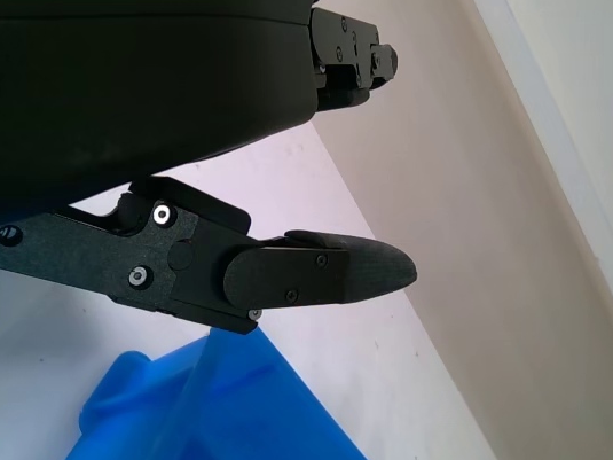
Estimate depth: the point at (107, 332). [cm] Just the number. 20.8
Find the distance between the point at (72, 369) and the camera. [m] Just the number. 0.188
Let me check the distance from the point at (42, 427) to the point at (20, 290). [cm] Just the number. 5.5
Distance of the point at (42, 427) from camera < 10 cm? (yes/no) no
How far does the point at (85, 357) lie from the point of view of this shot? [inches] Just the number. 7.7
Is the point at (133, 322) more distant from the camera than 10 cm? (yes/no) yes
